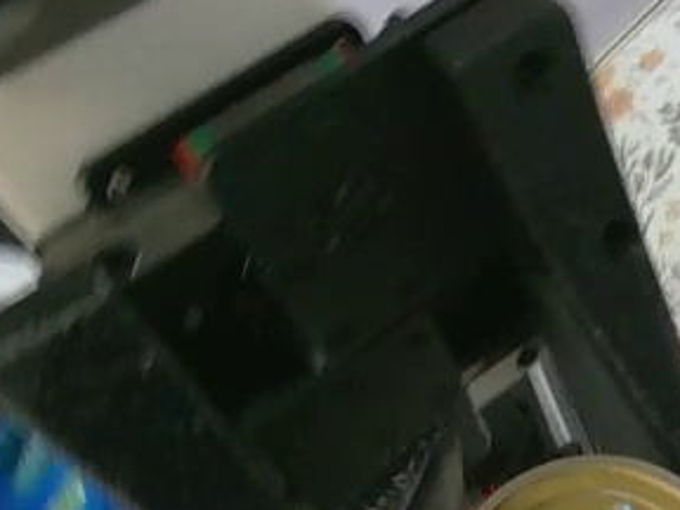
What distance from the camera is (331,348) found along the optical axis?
0.18 m

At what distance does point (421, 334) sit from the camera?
0.19 m

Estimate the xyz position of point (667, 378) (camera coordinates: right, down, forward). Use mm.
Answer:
(55, 21, 166)

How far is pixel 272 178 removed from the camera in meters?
0.16

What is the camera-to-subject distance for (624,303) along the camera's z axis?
0.17 m

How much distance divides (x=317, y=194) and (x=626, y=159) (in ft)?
1.67

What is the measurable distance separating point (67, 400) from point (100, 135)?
0.04 metres

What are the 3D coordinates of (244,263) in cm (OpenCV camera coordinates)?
(-1.5, 0.2, 17.7)

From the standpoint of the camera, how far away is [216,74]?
168 millimetres

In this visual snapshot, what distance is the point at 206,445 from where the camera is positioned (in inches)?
6.27

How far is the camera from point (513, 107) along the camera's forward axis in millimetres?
158

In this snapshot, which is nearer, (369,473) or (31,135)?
(31,135)

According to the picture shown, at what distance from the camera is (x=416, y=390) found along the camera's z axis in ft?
0.65

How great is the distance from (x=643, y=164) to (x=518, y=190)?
0.49 metres

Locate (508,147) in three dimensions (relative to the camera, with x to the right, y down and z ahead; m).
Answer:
(0.026, -0.017, 0.160)

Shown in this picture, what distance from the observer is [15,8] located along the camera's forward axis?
0.14 metres

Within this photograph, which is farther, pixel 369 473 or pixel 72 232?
pixel 369 473

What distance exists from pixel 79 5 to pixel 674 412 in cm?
10.7

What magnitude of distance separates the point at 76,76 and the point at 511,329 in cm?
9.4
